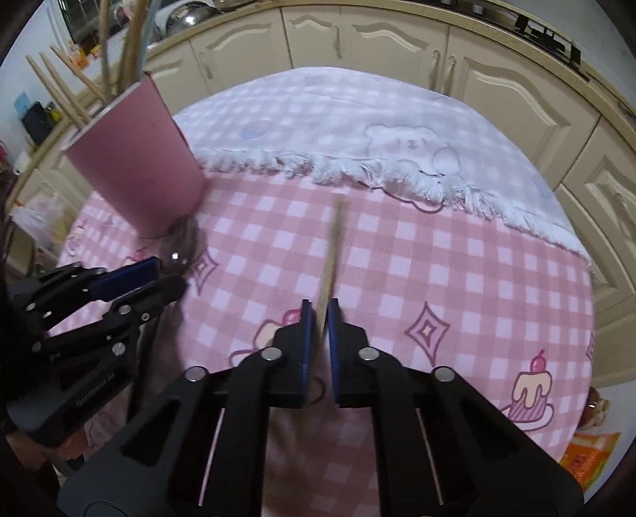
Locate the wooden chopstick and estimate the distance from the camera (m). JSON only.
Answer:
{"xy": [334, 247], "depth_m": 0.145}

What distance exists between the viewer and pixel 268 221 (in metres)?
0.16

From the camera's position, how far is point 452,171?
0.521 feet

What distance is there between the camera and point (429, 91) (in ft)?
0.73

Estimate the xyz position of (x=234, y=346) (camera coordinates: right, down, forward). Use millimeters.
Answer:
(-48, 57, 123)

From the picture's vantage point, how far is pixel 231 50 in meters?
0.76

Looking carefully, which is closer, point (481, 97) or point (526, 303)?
point (526, 303)

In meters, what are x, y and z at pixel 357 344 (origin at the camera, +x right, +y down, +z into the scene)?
(0.014, 0.036, 0.084)

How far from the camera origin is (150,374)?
4.56 inches

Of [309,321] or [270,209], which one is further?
[270,209]

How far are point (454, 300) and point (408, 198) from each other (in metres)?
0.07

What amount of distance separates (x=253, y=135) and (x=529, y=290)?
255 millimetres

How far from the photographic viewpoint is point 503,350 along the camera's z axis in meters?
0.10

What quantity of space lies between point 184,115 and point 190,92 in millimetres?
803

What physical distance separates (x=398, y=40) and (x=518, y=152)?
0.59 m

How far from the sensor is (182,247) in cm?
15.5

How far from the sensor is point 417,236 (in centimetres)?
14.2

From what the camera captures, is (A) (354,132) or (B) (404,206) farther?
(A) (354,132)
